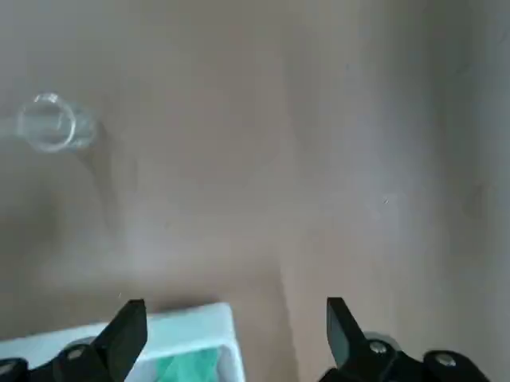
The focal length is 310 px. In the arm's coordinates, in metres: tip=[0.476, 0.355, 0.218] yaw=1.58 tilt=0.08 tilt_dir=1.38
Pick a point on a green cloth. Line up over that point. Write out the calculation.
Green cloth: pixel (195, 366)
Where the gripper would land: (235, 214)
Offset right in the image ≈ -0.051 m
Offset up in the image ≈ -0.173 m
Image right, in the arm's axes = (cos(yaw), sin(yaw)) = (cos(1.58), sin(1.58)) = (-0.009, 1.000)
Image up, in the arm's axes = (-sin(yaw), cos(yaw)) = (-1.000, -0.009)
Move = offset right * image right + offset up * image up = -0.051 * (-0.009, 1.000) + (-0.173) * (-1.000, -0.009) = (0.173, -0.049) m
New position = tip + move = (0.476, 0.355) + (0.173, -0.049) = (0.649, 0.306) m
Length of the move = sqrt(0.173^2 + (-0.049)^2) = 0.180 m
Lined up already (within 0.02 m)? 0.180 >= 0.02, so no
